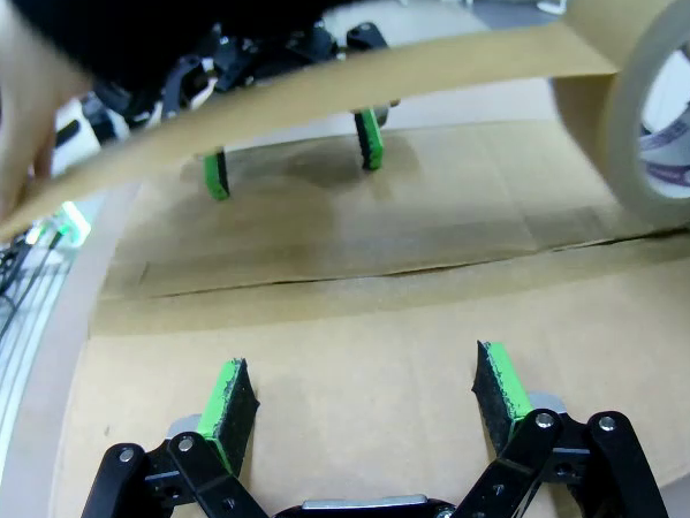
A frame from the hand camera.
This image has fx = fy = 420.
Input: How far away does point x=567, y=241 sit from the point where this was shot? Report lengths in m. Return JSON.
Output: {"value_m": 0.24}
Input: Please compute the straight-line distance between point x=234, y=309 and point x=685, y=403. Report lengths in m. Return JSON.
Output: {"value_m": 0.25}
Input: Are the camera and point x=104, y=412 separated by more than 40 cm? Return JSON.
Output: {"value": false}
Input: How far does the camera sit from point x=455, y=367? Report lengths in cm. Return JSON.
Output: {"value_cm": 18}
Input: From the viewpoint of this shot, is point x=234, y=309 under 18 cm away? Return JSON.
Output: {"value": false}
